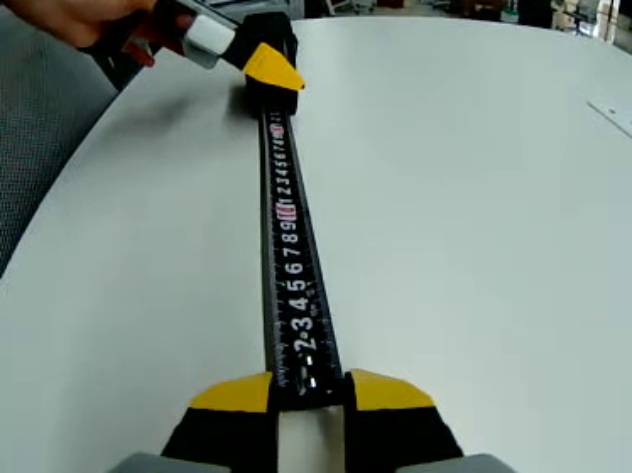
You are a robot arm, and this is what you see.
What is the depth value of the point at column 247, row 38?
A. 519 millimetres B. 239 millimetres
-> B. 239 millimetres
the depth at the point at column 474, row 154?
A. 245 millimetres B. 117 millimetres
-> A. 245 millimetres
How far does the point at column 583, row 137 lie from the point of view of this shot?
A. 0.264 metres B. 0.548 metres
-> A. 0.264 metres
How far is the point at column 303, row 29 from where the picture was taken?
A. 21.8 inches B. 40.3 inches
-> A. 21.8 inches
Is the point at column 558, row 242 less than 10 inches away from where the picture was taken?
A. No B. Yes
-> B. Yes
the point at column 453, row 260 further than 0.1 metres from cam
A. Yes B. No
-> A. Yes
